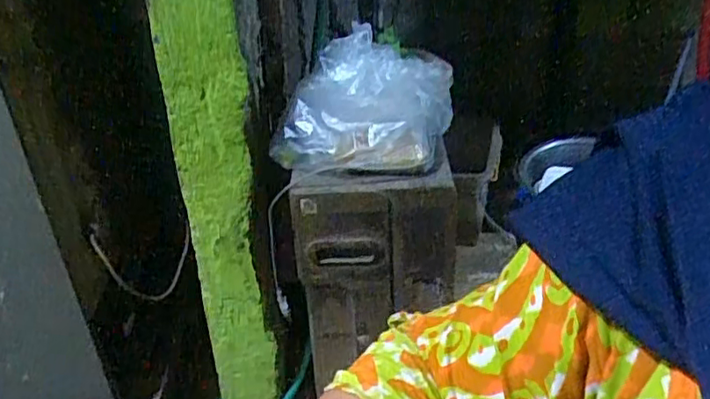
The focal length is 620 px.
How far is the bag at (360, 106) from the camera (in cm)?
89.2
